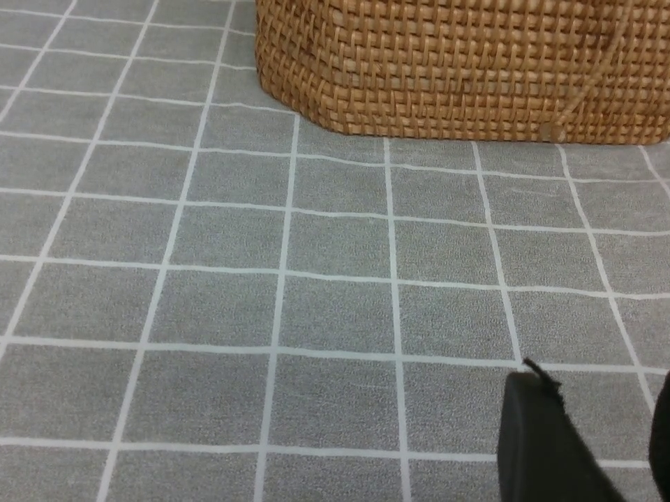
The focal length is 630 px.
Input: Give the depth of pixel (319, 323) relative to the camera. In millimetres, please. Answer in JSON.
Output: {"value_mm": 241}
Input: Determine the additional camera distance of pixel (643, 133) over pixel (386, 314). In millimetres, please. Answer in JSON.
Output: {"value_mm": 88}
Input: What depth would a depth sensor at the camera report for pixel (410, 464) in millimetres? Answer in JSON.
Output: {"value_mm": 205}
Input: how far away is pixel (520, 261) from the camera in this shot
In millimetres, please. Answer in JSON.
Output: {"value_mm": 274}
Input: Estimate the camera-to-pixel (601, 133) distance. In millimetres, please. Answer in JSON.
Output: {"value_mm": 332}
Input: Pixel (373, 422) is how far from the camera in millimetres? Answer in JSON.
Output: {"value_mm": 215}
